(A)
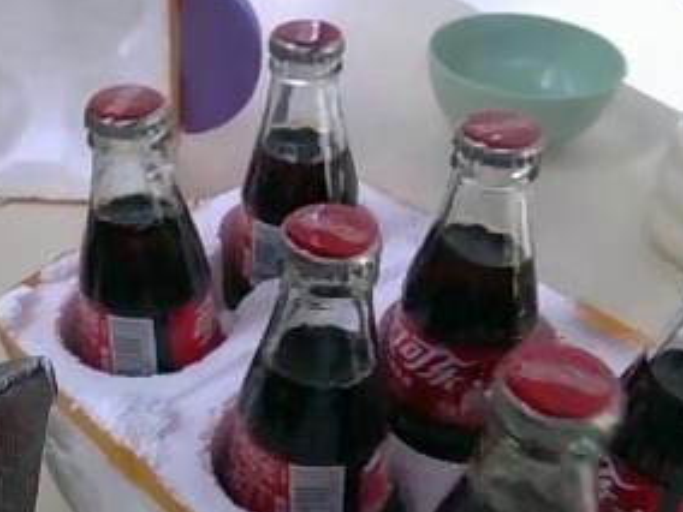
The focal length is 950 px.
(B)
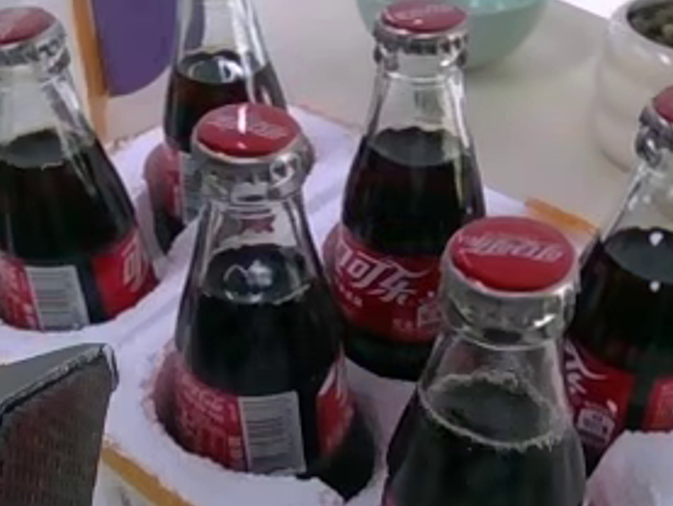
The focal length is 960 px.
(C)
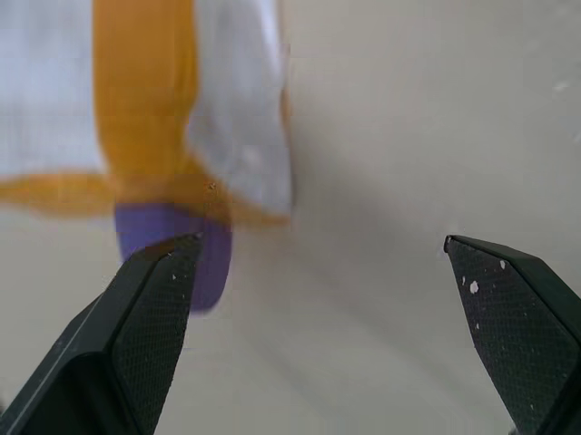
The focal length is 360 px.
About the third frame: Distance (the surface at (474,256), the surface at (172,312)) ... 7 cm
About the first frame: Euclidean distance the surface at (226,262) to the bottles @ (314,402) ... 13 cm
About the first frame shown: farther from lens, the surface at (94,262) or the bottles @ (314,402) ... the surface at (94,262)
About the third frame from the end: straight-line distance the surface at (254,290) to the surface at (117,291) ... 8 cm
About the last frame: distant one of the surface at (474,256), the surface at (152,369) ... the surface at (474,256)
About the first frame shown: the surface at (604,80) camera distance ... 68 cm
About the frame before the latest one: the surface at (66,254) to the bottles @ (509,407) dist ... 15 cm
